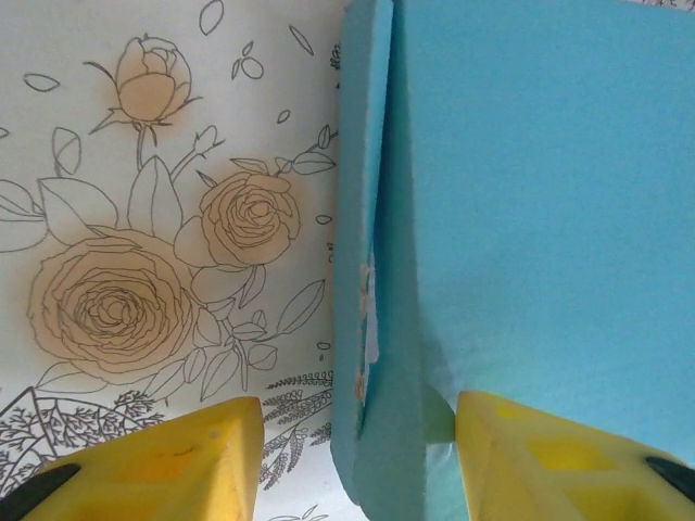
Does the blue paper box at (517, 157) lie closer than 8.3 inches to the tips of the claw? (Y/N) Y
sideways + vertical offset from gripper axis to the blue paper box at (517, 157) 1.9 inches right, 1.7 inches up
